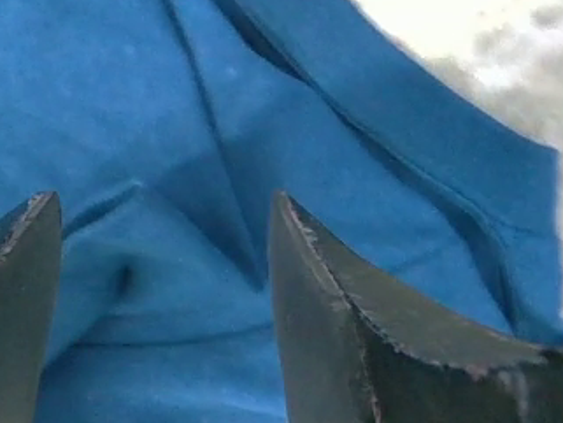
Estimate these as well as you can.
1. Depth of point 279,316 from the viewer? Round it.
Estimated at 13 cm.
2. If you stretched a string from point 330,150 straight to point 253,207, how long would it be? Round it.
Approximately 3 cm.
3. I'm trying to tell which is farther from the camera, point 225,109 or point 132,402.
That's point 132,402.
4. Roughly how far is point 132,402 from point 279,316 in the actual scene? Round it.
About 13 cm.
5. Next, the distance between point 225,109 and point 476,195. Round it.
The distance is about 7 cm.
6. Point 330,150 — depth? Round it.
The camera is 20 cm from point 330,150.
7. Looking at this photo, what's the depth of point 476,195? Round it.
The camera is 19 cm from point 476,195.
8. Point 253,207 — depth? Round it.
It's 21 cm away.
